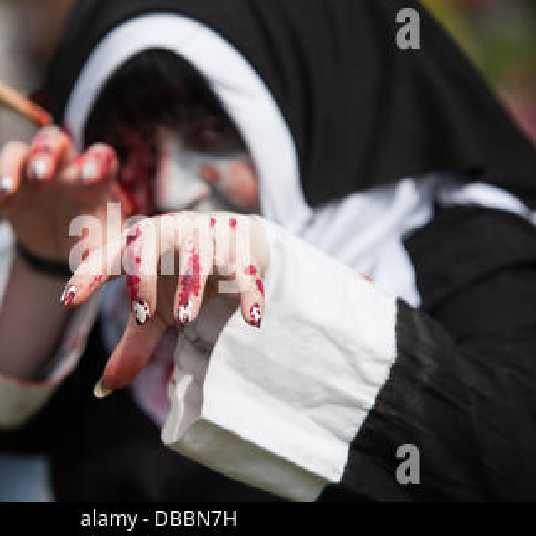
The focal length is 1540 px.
the white fabric cuff at (287, 376) width (real)	0.14 m
3D distance between the white fabric cuff at (287, 376) and the black bracelet at (42, 263)	0.28 m
the white fabric cuff at (287, 376) observed depth	1.12 m
